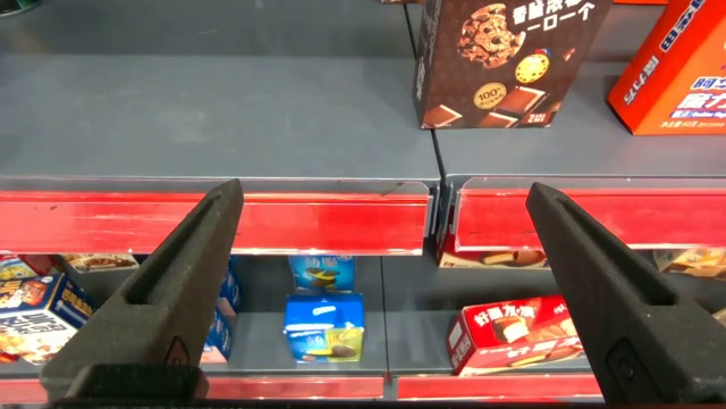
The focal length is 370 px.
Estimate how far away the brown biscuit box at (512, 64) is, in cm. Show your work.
True span ≈ 9.2 cm
Endpoints: (418, 64), (580, 64)
Span in pixels = 580 − 418 = 162 px
Depth = focal length × true span ÷ span in pixels = 370 × 9.2 ÷ 162 = 21.0 cm
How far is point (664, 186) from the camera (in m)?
0.214
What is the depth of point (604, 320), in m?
0.084
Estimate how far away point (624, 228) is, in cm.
22.5
